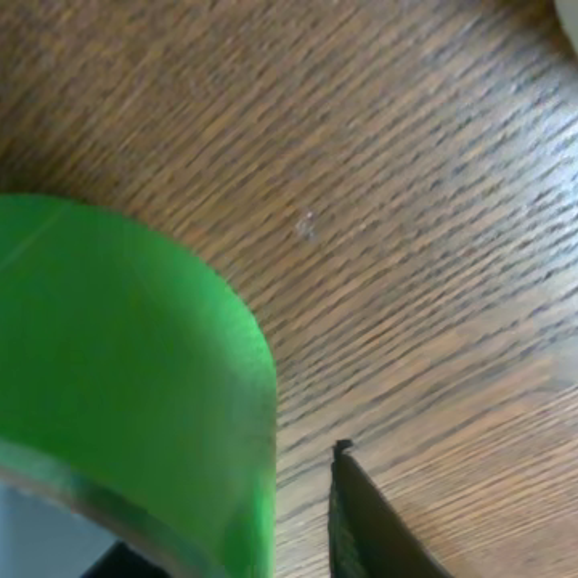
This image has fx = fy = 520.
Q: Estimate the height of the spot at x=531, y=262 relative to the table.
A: It's 0.0 cm up.
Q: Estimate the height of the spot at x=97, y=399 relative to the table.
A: Its height is 3.8 cm.
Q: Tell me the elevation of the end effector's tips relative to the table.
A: I'd estimate 2.0 cm.
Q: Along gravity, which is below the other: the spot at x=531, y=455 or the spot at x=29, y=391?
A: The spot at x=531, y=455 is lower.
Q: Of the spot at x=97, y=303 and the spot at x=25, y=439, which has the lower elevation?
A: The spot at x=97, y=303 is lower.
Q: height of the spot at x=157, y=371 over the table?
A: Its height is 3.0 cm.
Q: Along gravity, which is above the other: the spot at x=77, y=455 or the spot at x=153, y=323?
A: The spot at x=77, y=455 is higher.
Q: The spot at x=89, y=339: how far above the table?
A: Its height is 3.1 cm.
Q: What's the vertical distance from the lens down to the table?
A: The camera is at 8.2 cm.
